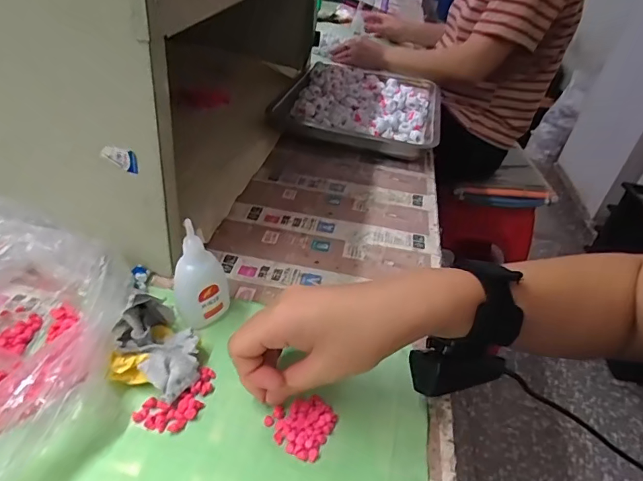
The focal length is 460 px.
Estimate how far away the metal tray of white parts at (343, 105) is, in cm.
74.2
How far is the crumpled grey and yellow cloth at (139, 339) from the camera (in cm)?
34.7
